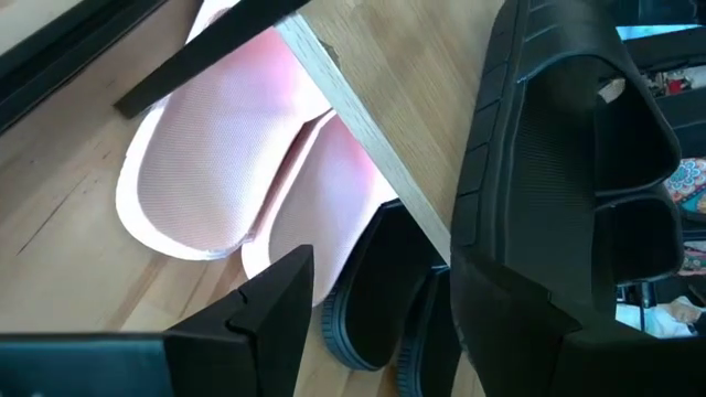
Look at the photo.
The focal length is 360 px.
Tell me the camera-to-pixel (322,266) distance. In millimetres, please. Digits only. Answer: 261
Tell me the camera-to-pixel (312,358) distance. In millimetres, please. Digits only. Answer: 276
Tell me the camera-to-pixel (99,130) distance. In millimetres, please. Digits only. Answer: 192
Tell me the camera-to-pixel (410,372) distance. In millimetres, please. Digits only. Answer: 323
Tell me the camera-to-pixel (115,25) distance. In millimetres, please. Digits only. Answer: 195
